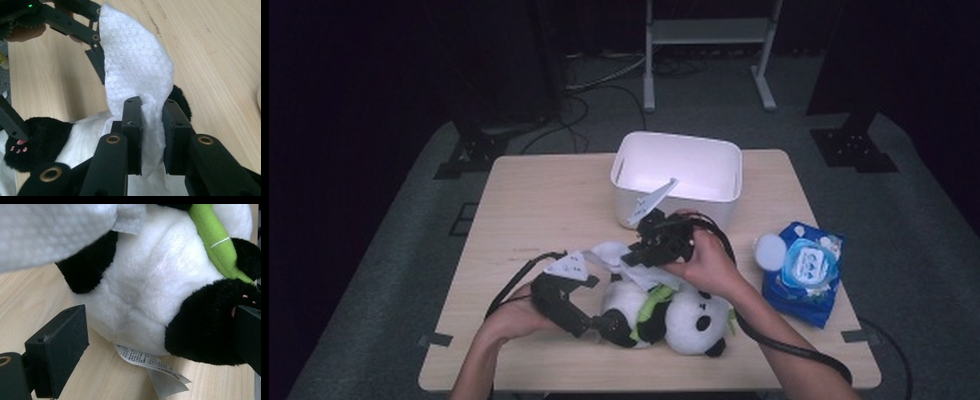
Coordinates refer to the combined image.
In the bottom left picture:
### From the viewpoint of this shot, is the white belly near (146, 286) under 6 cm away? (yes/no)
no

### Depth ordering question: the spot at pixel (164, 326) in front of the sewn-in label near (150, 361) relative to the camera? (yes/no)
yes

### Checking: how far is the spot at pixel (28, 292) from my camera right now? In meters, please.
0.201 m from the camera.

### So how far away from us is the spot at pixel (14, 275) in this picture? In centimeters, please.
21.0 cm.

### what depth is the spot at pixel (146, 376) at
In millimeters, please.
I'd estimate 165 mm.

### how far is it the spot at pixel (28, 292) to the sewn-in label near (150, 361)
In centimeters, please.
15.1 cm or so.

